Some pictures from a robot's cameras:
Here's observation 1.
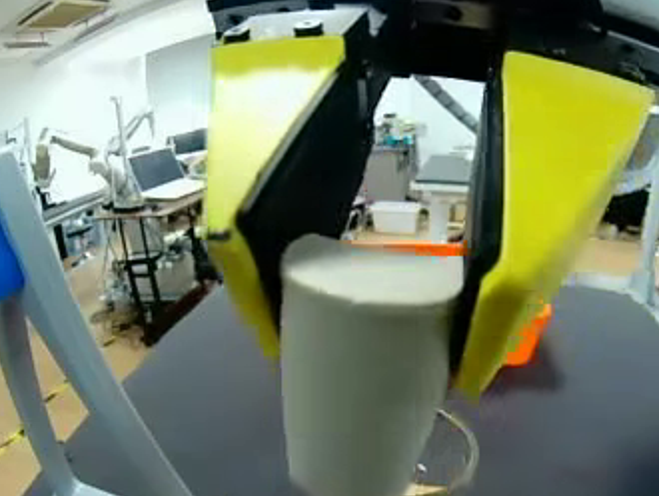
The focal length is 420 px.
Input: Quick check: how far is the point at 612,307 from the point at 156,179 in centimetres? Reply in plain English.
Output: Somewhere around 216.0 centimetres.
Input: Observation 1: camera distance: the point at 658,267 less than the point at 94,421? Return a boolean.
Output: False
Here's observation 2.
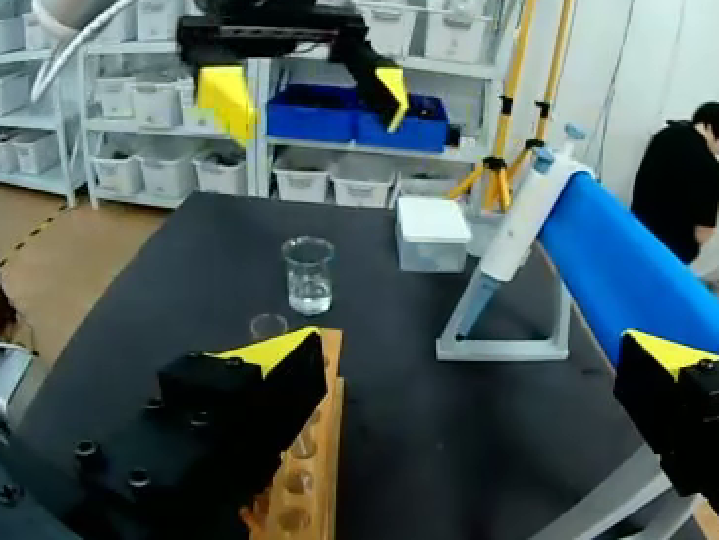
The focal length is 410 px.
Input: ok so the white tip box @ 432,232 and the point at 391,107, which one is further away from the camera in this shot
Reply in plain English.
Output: The white tip box @ 432,232, by depth.
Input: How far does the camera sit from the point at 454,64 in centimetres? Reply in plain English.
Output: About 161.7 centimetres.
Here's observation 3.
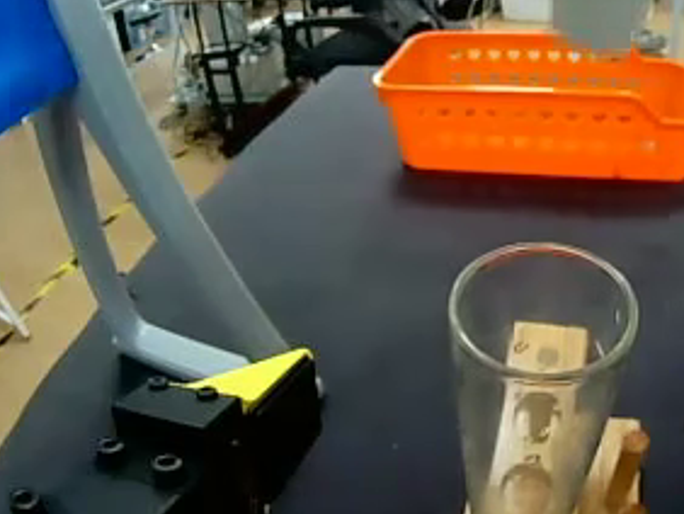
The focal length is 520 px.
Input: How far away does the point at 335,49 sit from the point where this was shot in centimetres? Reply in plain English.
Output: The camera is 169.5 centimetres from the point at 335,49.
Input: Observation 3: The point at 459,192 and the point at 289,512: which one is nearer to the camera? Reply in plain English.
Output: The nearer one is the point at 289,512.
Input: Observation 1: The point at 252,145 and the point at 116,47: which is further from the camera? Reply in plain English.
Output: The farther one is the point at 116,47.
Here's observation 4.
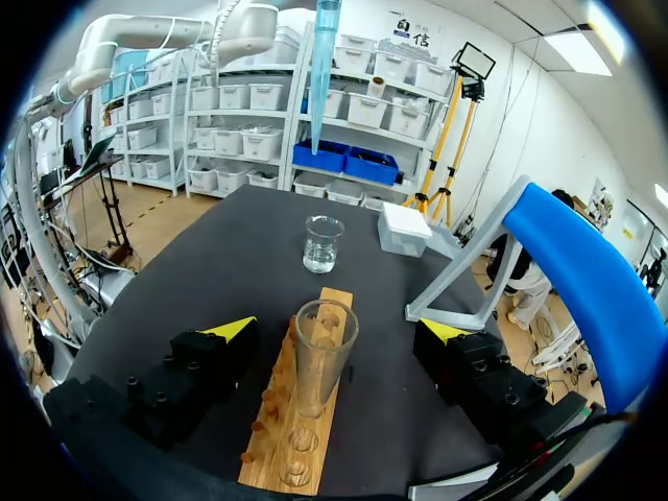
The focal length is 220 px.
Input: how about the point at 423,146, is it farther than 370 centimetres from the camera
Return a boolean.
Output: False
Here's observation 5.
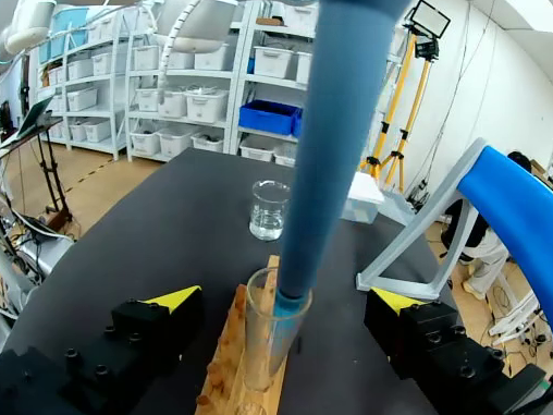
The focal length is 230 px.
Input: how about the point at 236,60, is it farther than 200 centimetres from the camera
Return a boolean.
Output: False
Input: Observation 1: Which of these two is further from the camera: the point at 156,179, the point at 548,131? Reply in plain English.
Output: The point at 156,179.
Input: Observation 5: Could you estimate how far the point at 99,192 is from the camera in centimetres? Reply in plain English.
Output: Somewhere near 159.4 centimetres.
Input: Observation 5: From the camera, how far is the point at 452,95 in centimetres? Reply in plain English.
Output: It's 163.2 centimetres away.
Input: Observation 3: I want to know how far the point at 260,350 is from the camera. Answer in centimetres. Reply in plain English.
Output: About 26.5 centimetres.
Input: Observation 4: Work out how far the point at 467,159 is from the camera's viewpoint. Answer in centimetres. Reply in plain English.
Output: Close to 192.9 centimetres.
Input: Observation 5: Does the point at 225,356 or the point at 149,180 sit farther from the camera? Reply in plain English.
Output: The point at 149,180 is the more distant one.
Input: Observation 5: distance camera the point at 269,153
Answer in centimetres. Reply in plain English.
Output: 188.8 centimetres.
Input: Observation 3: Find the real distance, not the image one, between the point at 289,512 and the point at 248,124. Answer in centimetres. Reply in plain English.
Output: Straight line: 228.8 centimetres.
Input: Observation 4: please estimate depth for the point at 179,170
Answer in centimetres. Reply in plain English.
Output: Maybe 197.4 centimetres.
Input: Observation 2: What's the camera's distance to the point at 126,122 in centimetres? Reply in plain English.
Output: Approximately 193.8 centimetres.
